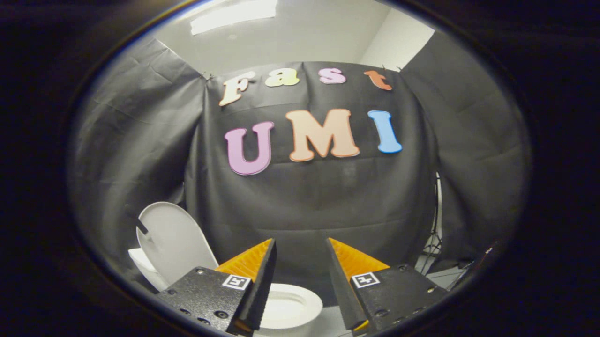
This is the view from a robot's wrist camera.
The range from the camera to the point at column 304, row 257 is 23.6 inches.
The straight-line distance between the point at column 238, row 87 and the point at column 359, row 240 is 52.2 inches.
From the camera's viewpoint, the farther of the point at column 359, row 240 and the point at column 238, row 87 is the point at column 238, row 87.
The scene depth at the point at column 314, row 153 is 28.1 inches.
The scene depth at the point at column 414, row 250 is 23.7 inches.
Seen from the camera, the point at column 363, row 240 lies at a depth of 24.4 inches.
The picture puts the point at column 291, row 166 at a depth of 27.6 inches.
